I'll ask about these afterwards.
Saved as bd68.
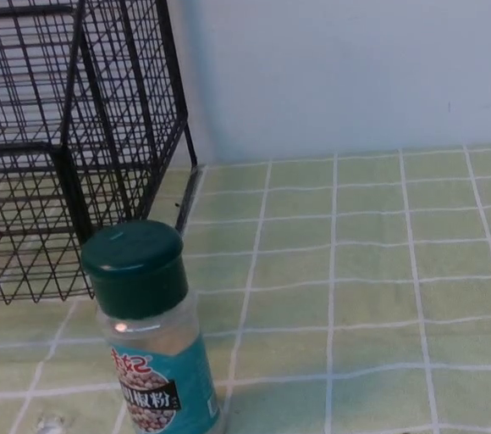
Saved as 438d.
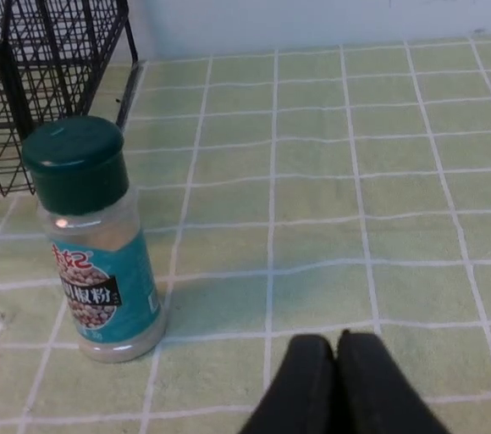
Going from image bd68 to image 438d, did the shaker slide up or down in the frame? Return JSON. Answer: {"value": "up"}
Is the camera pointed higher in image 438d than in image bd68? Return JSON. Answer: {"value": "no"}
